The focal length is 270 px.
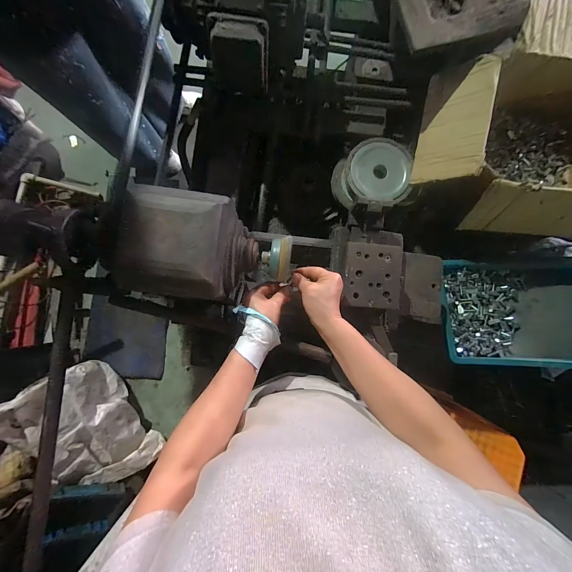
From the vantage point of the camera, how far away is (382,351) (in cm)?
48.9

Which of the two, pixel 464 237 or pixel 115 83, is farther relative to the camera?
pixel 115 83

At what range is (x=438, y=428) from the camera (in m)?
0.317

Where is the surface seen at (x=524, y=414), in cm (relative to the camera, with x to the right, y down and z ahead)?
(99.4, 53.4, 114.4)

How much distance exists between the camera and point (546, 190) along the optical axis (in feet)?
1.720

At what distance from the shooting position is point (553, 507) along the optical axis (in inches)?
37.63

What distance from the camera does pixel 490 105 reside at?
543 millimetres

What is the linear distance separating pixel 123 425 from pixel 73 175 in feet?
4.223

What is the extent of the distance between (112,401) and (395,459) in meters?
1.256

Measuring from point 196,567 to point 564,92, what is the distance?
1.005m

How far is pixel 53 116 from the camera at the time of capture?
131.4 cm

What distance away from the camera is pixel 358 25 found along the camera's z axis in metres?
0.700

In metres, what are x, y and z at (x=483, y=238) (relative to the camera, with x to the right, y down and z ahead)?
(0.488, -0.116, 0.678)

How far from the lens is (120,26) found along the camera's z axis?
78.1 centimetres

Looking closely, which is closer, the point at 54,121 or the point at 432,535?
the point at 432,535

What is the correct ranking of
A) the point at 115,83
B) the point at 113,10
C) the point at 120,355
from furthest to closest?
the point at 120,355 → the point at 115,83 → the point at 113,10

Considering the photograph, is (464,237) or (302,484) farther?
(464,237)

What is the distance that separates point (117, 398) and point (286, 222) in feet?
3.408

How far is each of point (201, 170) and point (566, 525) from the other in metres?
1.585

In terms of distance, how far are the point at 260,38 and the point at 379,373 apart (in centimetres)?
58.8

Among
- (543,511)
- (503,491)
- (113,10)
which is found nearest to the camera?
(503,491)

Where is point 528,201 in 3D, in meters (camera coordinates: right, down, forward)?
(0.488, -0.170, 0.553)

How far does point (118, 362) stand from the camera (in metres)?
1.301
